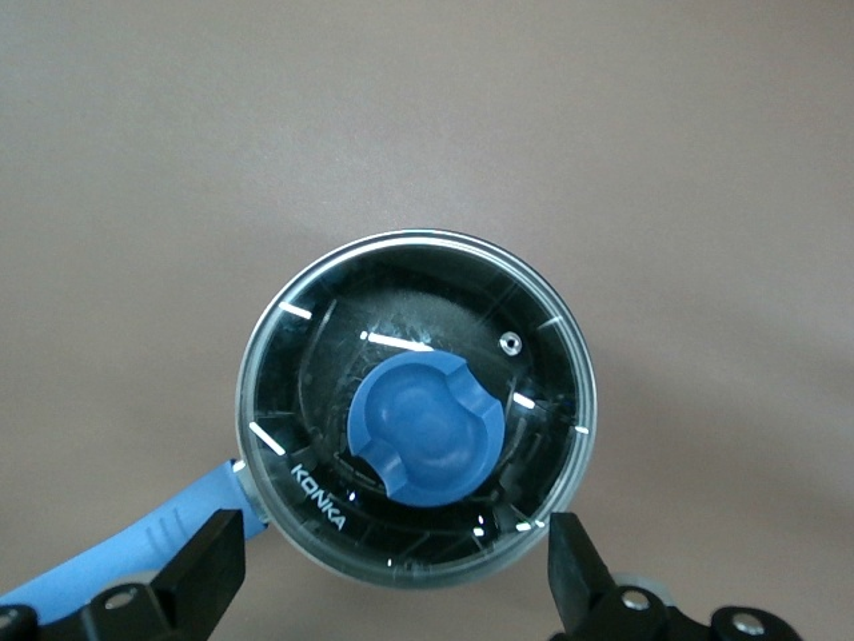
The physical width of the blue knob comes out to 2.1 in.
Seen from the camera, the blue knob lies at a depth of 8.0 in.
